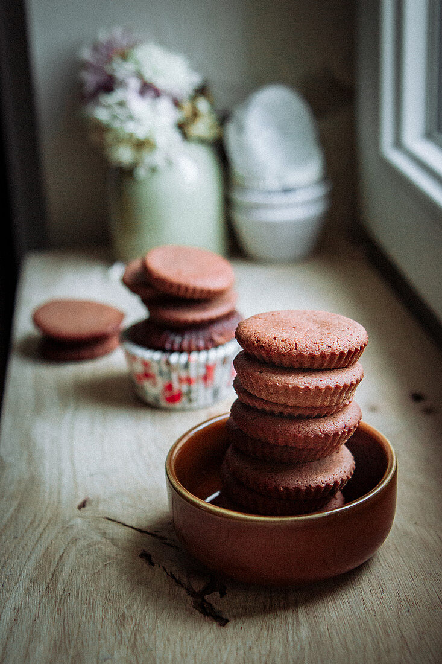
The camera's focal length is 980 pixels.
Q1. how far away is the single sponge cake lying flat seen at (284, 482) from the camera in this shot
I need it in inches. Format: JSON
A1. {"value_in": 19.8}

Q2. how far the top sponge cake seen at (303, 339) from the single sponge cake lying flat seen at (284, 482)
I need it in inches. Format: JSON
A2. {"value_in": 2.9}

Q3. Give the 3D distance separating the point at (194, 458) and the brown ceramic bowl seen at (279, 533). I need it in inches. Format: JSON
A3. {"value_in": 4.0}

